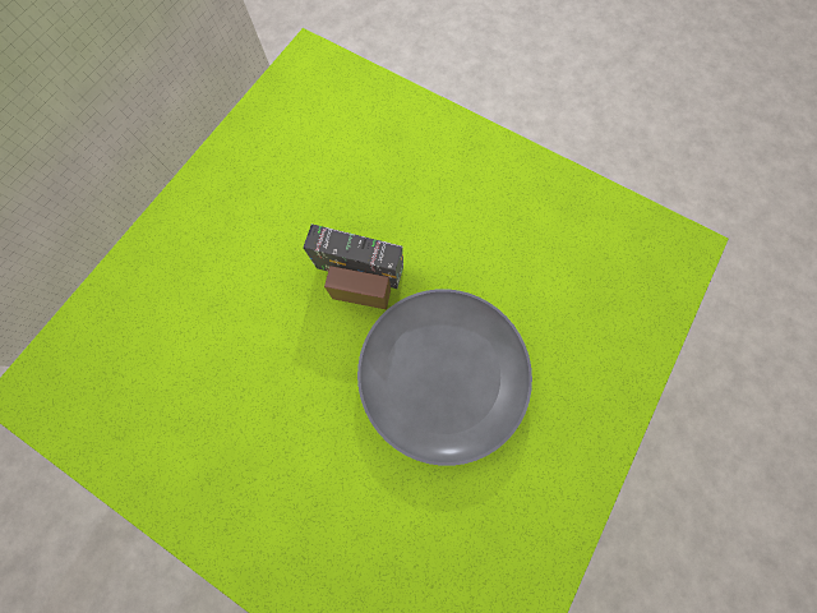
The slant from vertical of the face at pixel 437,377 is 90 deg.
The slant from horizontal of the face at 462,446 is 31 deg.
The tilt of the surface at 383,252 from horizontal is 0 deg.
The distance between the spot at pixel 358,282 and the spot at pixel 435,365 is 16 centimetres.
